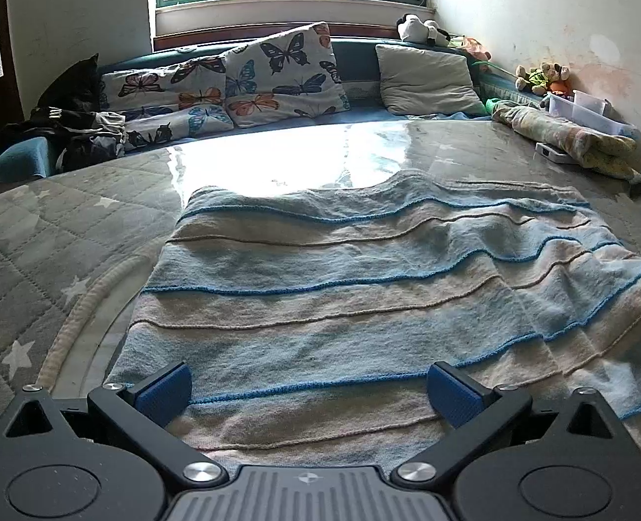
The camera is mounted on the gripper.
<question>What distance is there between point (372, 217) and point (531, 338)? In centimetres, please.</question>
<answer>about 14.2 cm</answer>
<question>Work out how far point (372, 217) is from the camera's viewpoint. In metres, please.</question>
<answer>about 0.268 m</answer>
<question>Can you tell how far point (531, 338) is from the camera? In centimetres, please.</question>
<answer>about 17.4 cm</answer>
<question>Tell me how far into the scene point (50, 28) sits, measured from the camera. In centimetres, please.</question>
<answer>about 125.9 cm</answer>
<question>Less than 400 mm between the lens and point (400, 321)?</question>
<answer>yep</answer>
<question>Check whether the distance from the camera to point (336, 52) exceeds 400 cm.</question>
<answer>nope</answer>
